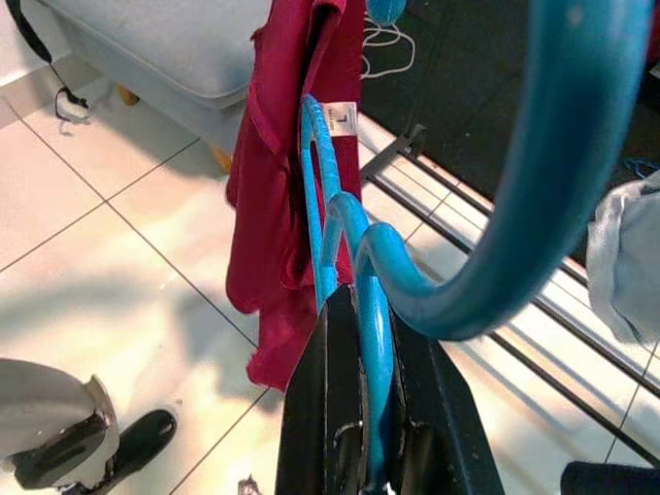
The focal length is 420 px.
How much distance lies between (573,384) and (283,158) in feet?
2.70

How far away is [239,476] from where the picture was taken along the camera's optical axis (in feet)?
2.28

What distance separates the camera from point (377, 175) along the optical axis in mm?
1020

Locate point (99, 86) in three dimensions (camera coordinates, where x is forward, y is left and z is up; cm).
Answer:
(109.1, 60.8, 41.1)

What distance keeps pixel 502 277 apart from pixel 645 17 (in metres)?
0.04

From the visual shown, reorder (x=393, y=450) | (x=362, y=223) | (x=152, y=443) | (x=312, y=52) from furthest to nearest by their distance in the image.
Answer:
1. (x=152, y=443)
2. (x=312, y=52)
3. (x=362, y=223)
4. (x=393, y=450)

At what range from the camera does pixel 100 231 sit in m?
0.89

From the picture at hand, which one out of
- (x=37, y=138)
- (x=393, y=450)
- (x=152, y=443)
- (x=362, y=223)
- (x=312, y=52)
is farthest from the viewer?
(x=37, y=138)

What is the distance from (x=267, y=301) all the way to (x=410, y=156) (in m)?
0.80

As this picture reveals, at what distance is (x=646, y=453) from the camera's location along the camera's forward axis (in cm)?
74.5

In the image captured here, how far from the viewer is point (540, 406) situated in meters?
0.78

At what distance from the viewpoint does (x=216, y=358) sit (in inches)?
31.26

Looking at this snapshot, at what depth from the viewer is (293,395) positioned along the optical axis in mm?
69

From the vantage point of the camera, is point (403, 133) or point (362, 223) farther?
point (403, 133)

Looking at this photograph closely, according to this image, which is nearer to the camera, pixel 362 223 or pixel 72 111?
pixel 362 223

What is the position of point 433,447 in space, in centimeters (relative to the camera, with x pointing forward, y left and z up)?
(6.2, -1.6, -3.1)

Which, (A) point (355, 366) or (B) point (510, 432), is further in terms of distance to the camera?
(B) point (510, 432)

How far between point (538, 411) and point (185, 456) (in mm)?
648

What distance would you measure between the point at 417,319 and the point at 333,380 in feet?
0.06

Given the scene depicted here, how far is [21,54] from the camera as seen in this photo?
91.5 cm

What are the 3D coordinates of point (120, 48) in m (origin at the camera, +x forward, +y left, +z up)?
(0.761, 0.386, 0.355)

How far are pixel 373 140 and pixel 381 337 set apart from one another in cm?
106.2

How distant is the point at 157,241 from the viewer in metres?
0.90
